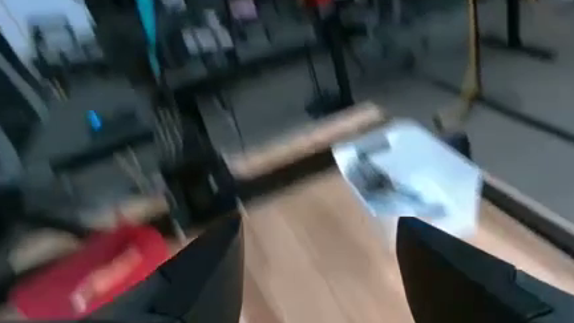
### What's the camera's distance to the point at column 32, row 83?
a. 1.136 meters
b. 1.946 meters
b. 1.946 meters

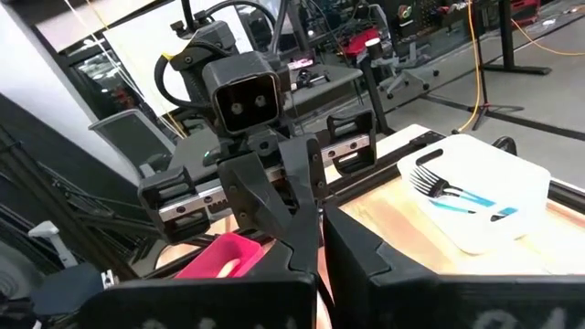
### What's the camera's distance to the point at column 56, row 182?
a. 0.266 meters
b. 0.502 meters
b. 0.502 meters

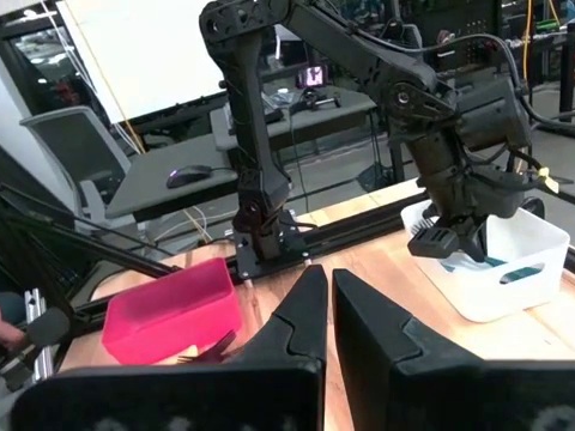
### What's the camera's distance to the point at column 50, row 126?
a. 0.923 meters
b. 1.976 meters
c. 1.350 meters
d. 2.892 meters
b. 1.976 meters

